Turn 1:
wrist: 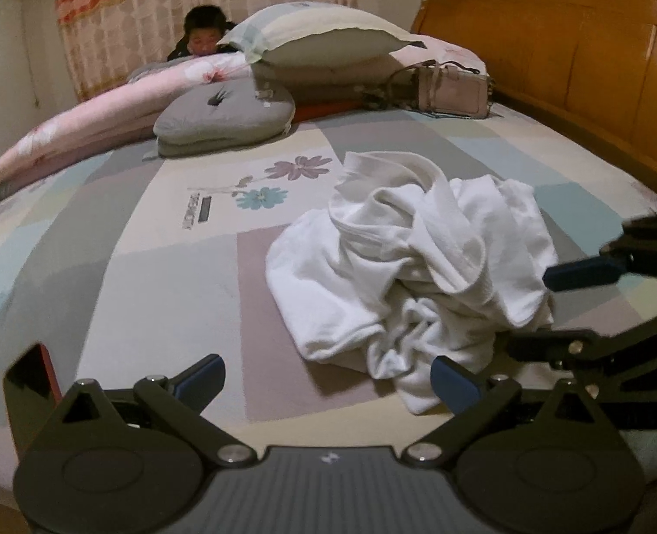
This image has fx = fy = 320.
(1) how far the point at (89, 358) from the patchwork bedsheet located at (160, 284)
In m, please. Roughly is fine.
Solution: 0.11
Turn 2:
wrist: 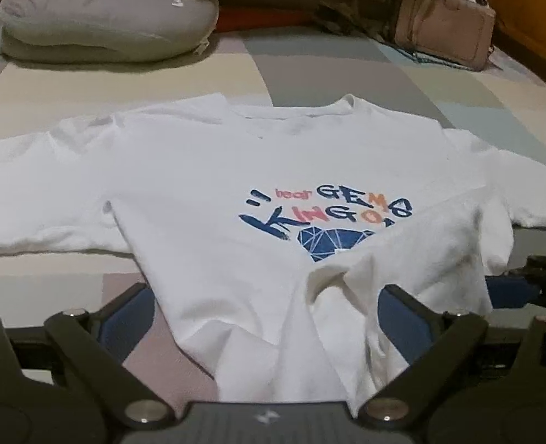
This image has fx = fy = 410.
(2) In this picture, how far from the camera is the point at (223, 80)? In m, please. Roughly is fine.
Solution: 0.47
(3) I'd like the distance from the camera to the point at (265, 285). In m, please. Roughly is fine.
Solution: 0.26
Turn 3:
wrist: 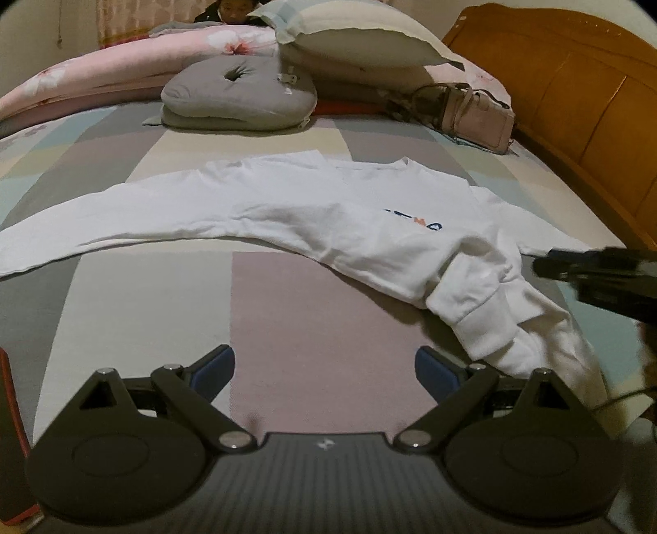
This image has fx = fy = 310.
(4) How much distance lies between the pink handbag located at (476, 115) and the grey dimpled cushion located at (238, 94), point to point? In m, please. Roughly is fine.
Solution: 0.59
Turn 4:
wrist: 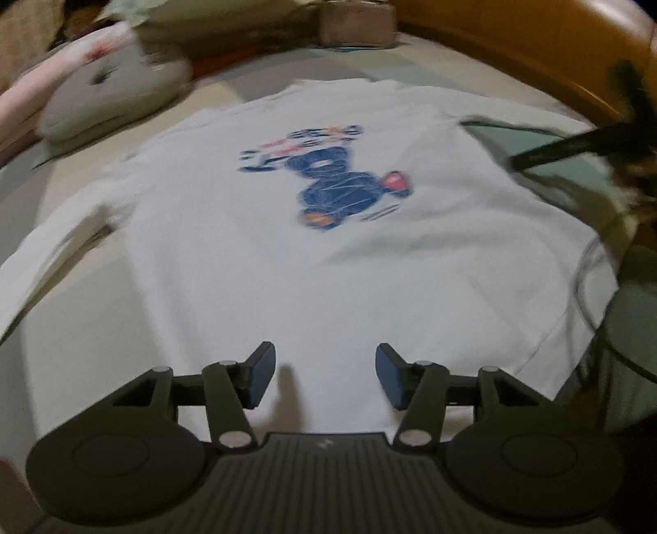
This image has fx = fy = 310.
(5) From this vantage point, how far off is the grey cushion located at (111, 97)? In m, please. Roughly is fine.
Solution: 0.35
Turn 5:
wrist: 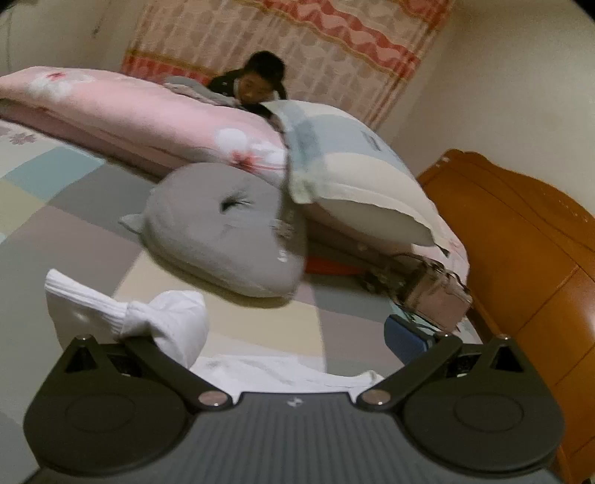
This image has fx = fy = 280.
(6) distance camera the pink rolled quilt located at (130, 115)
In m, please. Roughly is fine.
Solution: 0.53
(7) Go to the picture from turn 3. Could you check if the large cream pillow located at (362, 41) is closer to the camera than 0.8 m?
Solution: yes
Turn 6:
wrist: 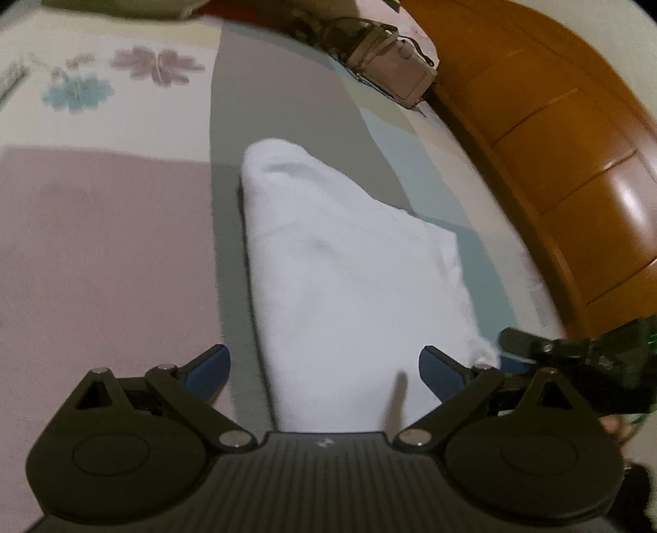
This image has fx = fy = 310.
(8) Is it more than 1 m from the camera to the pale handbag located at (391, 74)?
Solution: no
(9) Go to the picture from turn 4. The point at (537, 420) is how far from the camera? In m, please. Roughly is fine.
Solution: 0.06
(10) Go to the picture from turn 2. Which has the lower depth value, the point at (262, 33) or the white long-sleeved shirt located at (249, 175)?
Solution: white long-sleeved shirt located at (249, 175)
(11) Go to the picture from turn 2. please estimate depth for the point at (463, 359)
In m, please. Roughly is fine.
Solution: 0.08
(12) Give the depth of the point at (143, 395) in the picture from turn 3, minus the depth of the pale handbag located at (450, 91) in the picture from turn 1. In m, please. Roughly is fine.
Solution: -0.65
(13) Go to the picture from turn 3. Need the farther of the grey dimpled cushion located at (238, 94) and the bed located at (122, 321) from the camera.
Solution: grey dimpled cushion
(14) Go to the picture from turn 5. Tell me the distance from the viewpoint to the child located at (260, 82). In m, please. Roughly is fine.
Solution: 1.00
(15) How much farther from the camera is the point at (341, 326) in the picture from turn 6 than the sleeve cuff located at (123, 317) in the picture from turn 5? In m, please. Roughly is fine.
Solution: 0.09
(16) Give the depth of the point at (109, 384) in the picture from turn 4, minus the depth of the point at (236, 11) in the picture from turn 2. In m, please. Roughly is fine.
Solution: -0.48
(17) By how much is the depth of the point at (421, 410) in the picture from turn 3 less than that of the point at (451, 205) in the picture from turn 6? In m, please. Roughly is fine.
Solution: 0.24
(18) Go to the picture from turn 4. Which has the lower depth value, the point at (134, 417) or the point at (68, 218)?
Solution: point at (134, 417)
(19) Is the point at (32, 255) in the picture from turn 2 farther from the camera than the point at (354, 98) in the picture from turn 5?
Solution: no
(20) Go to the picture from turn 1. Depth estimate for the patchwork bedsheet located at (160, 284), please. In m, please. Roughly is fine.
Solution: 0.31
